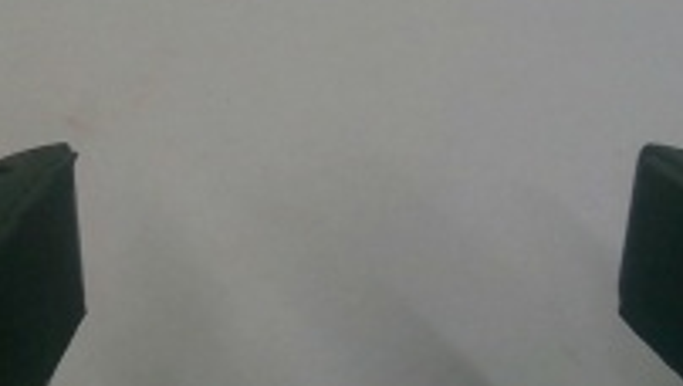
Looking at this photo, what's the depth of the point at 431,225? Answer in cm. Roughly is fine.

About 14 cm from the camera.

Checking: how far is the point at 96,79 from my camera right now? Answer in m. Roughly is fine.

The point at 96,79 sits about 0.17 m away.

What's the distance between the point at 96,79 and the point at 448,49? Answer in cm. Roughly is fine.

Somewhere around 8 cm.

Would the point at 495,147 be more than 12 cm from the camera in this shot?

yes

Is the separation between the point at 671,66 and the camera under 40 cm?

yes

